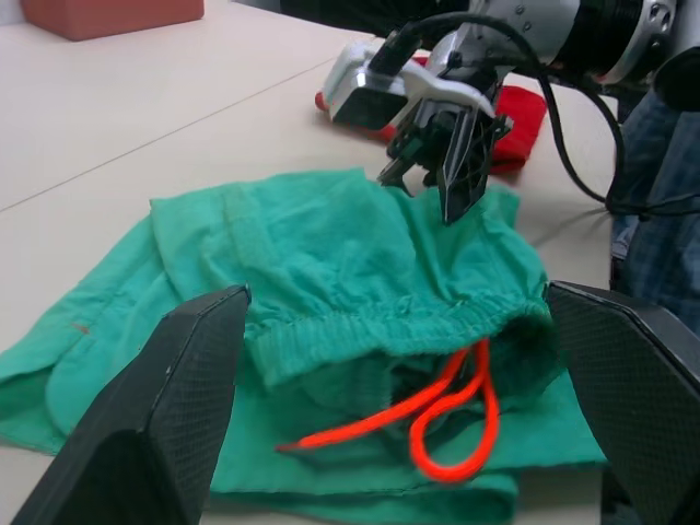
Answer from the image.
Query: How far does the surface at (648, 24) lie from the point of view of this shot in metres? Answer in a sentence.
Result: I'd say 0.270 metres.
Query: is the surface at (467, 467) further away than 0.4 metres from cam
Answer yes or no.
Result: no
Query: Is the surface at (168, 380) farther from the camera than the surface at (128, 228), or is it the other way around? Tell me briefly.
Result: the surface at (128, 228)
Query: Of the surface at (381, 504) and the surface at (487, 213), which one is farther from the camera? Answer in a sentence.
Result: The surface at (487, 213) is more distant.
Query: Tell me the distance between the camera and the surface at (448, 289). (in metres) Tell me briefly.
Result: Estimated at 0.205 metres.
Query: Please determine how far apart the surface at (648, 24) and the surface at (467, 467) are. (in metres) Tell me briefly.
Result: Roughly 0.292 metres.
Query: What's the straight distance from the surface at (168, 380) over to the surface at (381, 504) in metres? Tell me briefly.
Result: Somewhere around 0.137 metres.
